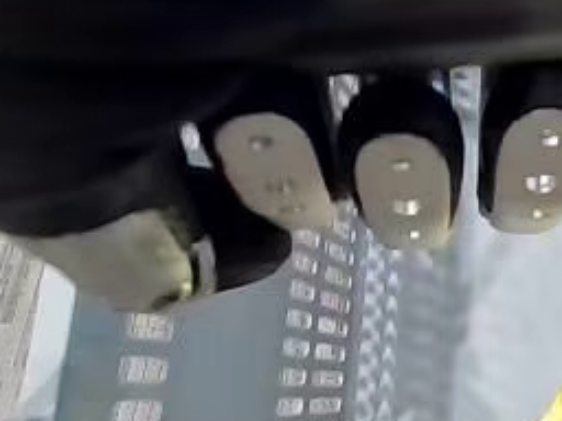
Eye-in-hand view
[INFO] the point at (389, 152) depth value: 81 mm
[INFO] the point at (255, 14) depth (from camera): 64 mm
[INFO] the point at (42, 202) depth from viewpoint: 77 mm
[INFO] measured distance the point at (255, 14) to the point at (376, 156): 26 mm
